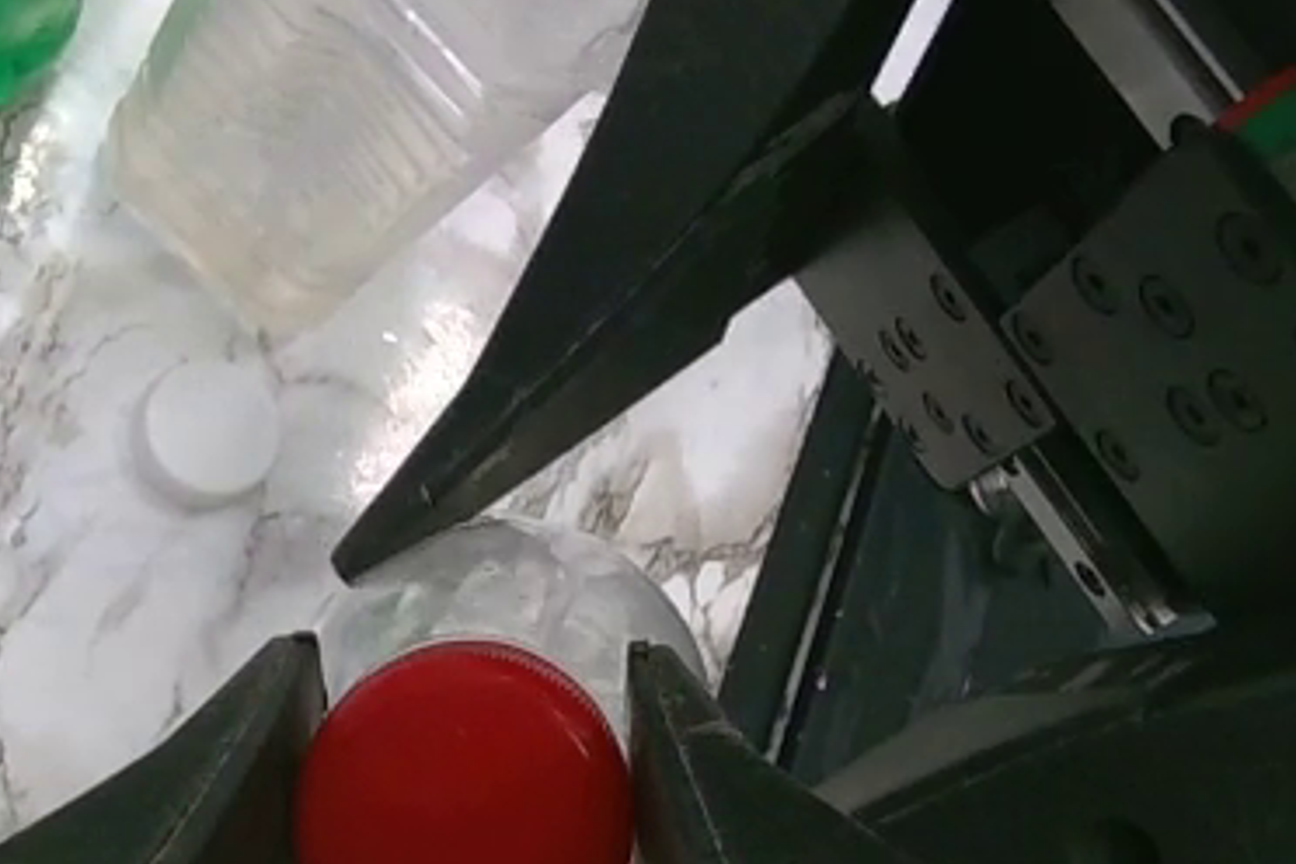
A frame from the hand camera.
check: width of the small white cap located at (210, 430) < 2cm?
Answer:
No
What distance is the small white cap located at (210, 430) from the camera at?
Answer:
~37.1cm
